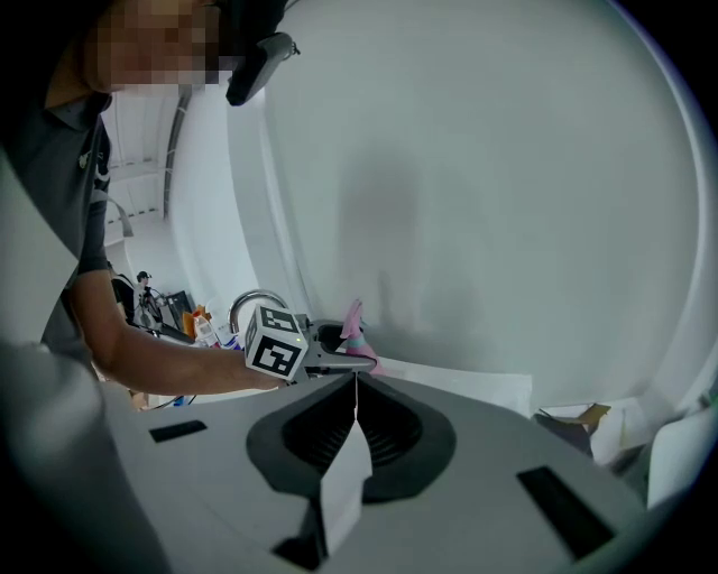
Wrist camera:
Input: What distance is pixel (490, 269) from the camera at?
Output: roughly 352 mm
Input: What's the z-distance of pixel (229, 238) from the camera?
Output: roughly 582 mm
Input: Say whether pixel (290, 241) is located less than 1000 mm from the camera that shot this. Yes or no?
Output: yes
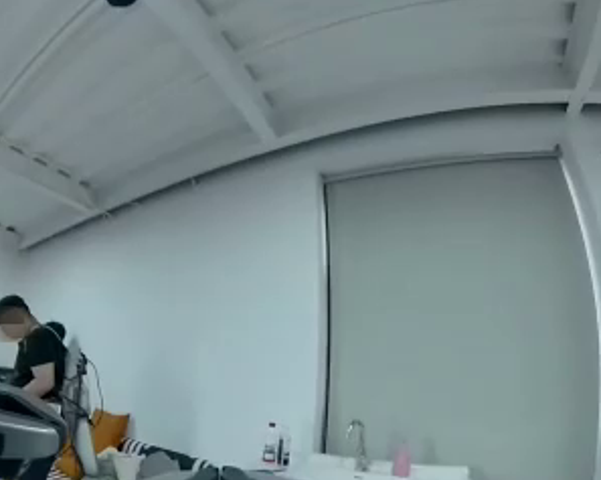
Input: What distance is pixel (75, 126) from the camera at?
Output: roughly 1759 mm
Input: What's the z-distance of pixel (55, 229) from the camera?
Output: roughly 2618 mm
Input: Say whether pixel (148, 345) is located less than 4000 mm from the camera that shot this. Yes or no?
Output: yes
